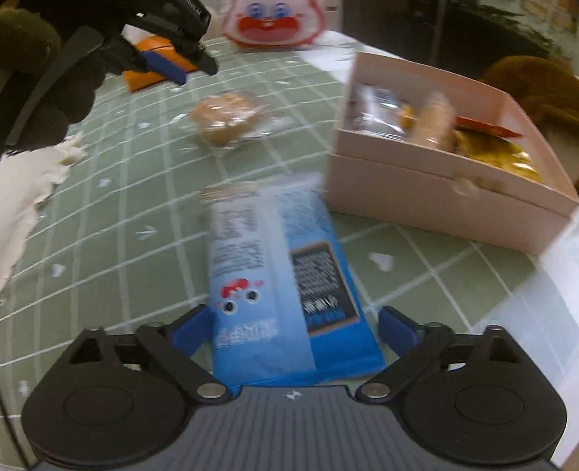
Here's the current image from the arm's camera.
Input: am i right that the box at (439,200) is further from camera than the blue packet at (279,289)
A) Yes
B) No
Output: A
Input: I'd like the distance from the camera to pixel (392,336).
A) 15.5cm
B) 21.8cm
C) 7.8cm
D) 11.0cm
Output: D
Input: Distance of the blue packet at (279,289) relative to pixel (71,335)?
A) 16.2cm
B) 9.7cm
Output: A
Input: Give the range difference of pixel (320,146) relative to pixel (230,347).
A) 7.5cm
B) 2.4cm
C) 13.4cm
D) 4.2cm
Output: C
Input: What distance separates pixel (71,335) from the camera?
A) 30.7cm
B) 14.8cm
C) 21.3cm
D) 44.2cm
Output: B
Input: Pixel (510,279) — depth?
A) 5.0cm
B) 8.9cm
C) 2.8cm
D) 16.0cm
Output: D
